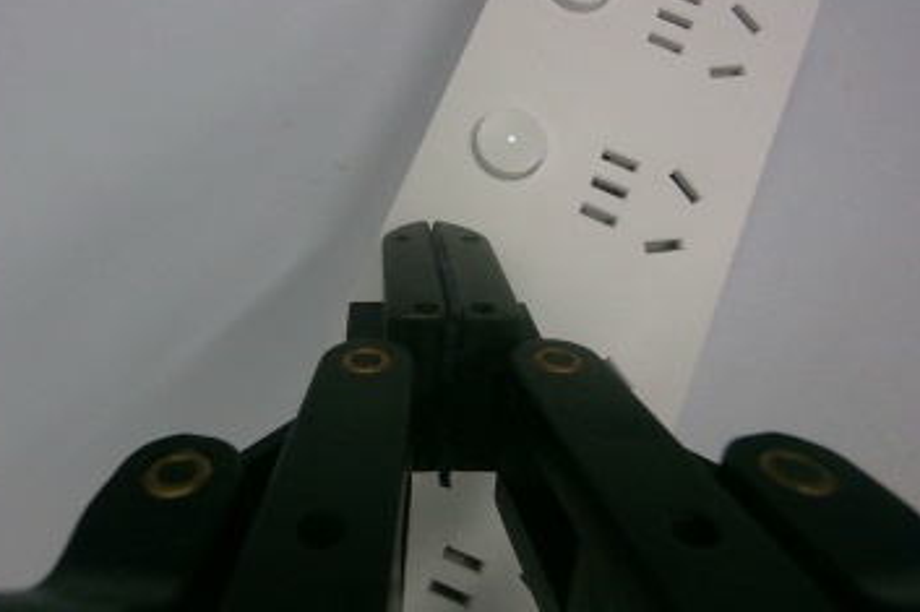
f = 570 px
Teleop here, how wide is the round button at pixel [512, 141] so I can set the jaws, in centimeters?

The real width of the round button at pixel [512, 141] is roughly 1.5 cm.

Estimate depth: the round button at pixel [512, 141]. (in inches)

Looking through the camera, the round button at pixel [512, 141] is about 4.7 in away.

